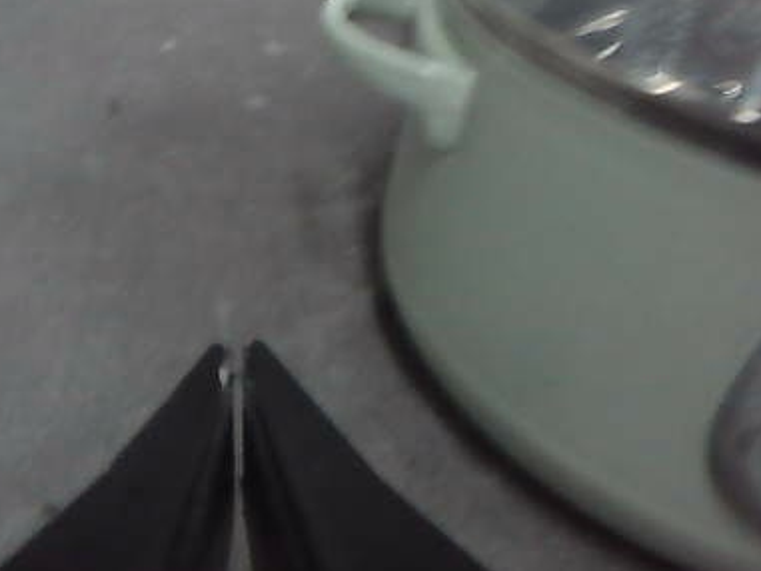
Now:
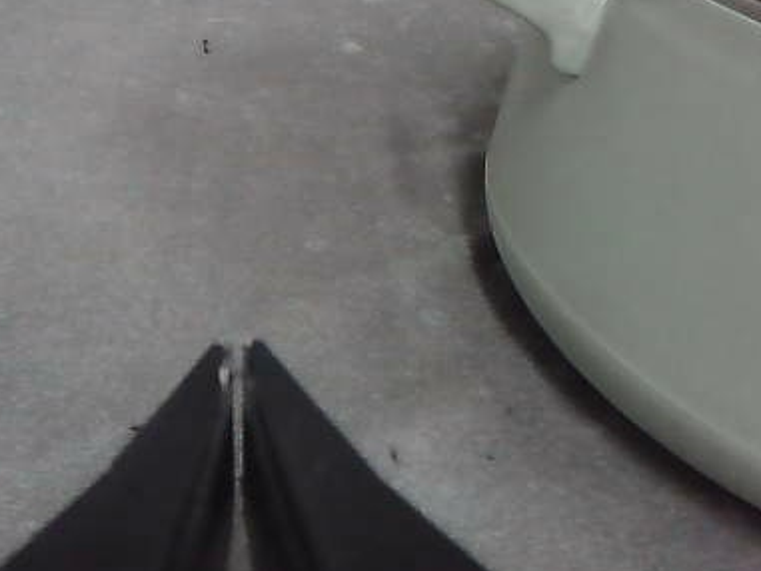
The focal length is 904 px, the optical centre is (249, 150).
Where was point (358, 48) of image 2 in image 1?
[263, 103]
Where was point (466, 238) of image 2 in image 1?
[370, 291]
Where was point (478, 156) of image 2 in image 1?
[377, 211]
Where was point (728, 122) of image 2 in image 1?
[582, 194]
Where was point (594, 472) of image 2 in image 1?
[489, 517]
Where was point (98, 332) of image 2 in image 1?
[11, 412]
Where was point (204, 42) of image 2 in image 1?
[112, 103]
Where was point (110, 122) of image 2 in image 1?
[20, 191]
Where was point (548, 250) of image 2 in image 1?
[437, 308]
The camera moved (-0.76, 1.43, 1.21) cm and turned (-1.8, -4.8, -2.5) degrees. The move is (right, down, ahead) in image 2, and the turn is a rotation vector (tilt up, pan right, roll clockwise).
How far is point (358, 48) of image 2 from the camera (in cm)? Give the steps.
Match in image 1: (263, 103)
Lens distortion: small
Without the rotation = (263, 103) rotated by (1.8, 4.8, 2.5) degrees = (342, 76)
Shift in y = 76 − 48 = 28 px
Pixels from centre = 76 − 150 = -74 px
Depth = (focal length × move down − pixels from centre × move ahead) / shift = (904 × 1.43 − (-74) × 1.21) / 28 = (1292.72 − (-89.54)) / 28 = 1382.26 / 28 = 49.4 cm
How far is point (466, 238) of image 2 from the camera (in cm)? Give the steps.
Match in image 1: (370, 291)
Lens distortion: small
Without the rotation = (370, 291) rotated by (1.8, 4.8, 2.5) degrees = (442, 271)
Shift in y = 271 − 238 = 33 px
Pixels from centre = 271 − 150 = 121 px
Depth = (focal length × move down − pixels from centre × move ahead) / shift = (904 × 1.43 − 121 × 1.21) / 33 = (1292.72 − 146.41) / 33 = 1146.31 / 33 = 34.7 cm
